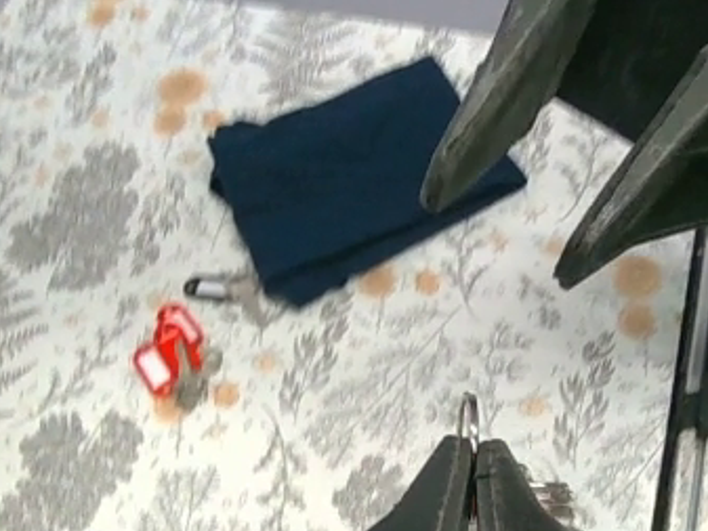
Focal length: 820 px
What distance separates the point at [578, 240] from the camera? about 16 cm
Compute the depth of the point at [496, 328] in camera coordinates. about 61 cm
distance camera the point at [398, 112] about 70 cm
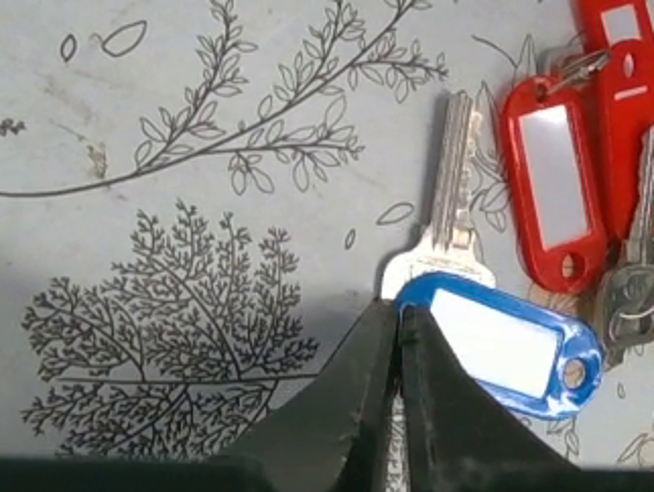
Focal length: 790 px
What distance separates the point at [92, 293] from the camera? about 13 cm
Compute the depth of the point at [537, 295] in camera coordinates. about 17 cm
distance camera the point at [242, 236] about 14 cm
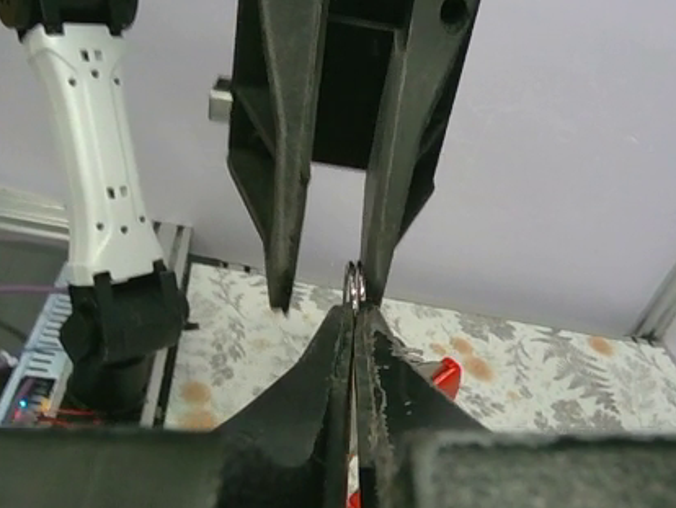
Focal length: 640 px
What distance separates the point at [8, 106] from the camera? about 74 cm
Compute the depth of the point at [157, 129] in camera coordinates. about 78 cm
distance camera the point at [234, 343] about 70 cm
